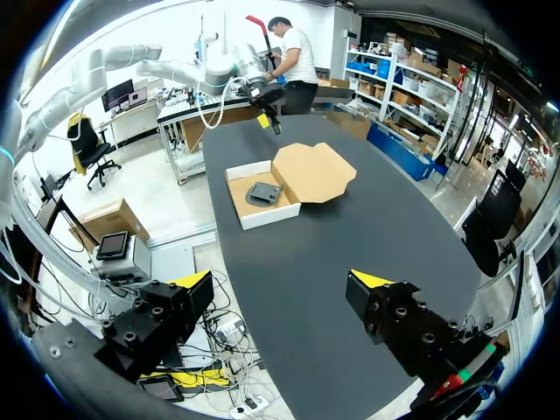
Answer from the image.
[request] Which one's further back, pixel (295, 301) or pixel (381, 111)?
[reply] pixel (381, 111)
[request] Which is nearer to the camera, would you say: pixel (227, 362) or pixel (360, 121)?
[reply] pixel (227, 362)
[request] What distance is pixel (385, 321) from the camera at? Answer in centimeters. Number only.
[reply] 6.0
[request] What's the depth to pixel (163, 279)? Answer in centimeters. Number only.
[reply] 92.2
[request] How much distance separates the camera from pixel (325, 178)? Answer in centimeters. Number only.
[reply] 47.8
